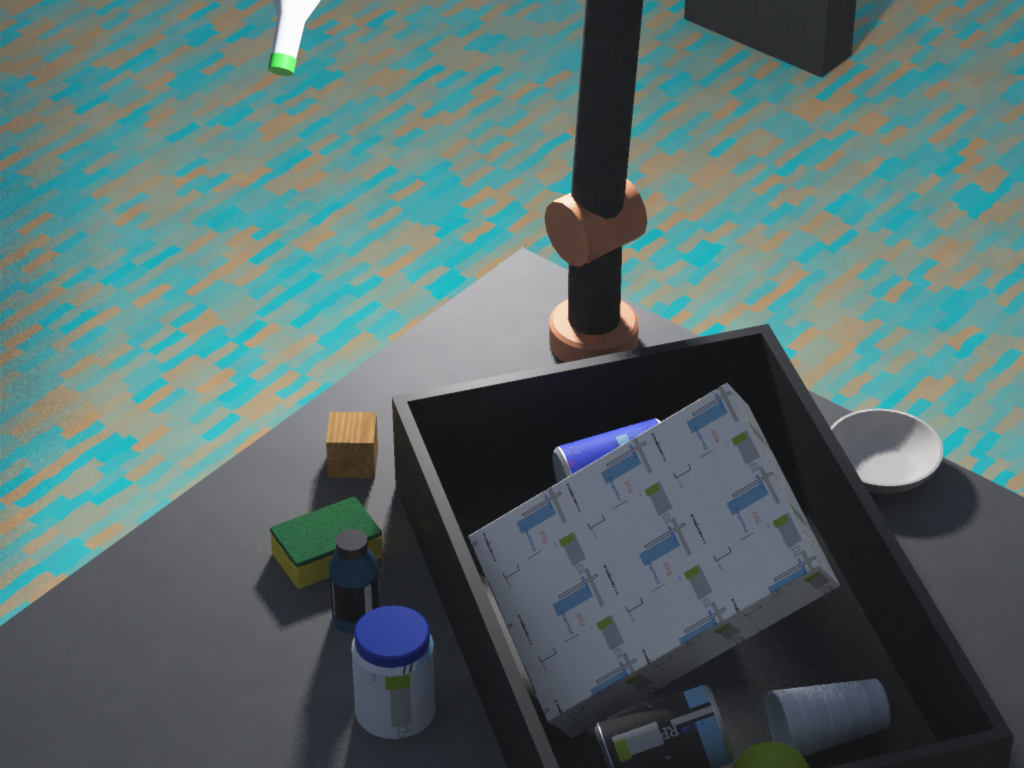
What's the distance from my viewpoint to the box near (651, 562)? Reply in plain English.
The box near (651, 562) is at a depth of 2.49 m.

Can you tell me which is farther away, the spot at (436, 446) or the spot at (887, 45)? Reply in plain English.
Of the two, the spot at (436, 446) and the spot at (887, 45), the farther is the spot at (887, 45).

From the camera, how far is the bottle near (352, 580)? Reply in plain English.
Seen from the camera, the bottle near (352, 580) lies at a depth of 2.59 m.

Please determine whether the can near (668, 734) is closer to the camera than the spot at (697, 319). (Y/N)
Y

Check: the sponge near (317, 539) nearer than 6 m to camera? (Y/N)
Y

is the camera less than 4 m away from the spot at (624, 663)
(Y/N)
Y

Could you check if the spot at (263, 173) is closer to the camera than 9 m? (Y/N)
Y

